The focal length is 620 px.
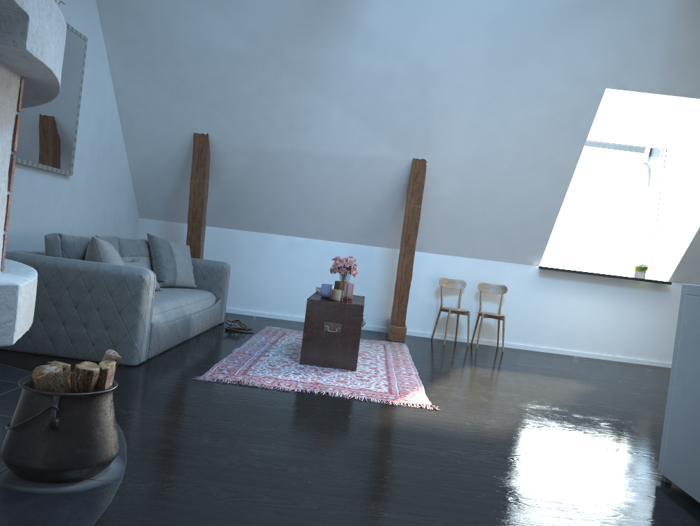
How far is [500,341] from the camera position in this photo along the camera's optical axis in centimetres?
696

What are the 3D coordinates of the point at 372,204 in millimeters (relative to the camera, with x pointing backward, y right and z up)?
(-6587, 245, 628)

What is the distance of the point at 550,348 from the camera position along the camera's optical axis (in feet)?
22.7

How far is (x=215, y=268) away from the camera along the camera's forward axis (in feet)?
19.7

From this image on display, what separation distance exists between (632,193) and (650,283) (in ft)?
56.0

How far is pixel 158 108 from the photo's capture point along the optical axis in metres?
6.08

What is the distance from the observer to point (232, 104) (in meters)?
5.96

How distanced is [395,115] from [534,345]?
305cm

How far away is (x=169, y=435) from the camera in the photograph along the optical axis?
2677 mm

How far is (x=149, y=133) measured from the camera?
20.6 ft

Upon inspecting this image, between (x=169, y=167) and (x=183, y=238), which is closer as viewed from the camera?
(x=169, y=167)

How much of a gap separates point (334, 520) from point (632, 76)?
16.0 ft

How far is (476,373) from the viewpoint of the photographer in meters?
5.09

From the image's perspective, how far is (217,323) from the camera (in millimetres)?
5938

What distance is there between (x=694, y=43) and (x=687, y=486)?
4.03m

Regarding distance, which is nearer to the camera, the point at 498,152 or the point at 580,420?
the point at 580,420

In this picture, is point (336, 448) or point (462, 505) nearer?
point (462, 505)

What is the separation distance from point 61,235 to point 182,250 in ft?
5.62

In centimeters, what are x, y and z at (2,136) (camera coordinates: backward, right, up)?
(-212, -120, 44)

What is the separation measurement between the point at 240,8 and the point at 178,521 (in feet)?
15.0

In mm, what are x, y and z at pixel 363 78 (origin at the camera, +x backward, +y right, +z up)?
(-5652, 121, 1694)

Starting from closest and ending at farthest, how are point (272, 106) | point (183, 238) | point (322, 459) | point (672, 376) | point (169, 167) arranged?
point (322, 459), point (672, 376), point (272, 106), point (169, 167), point (183, 238)

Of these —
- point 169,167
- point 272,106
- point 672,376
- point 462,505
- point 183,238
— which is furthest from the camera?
point 183,238
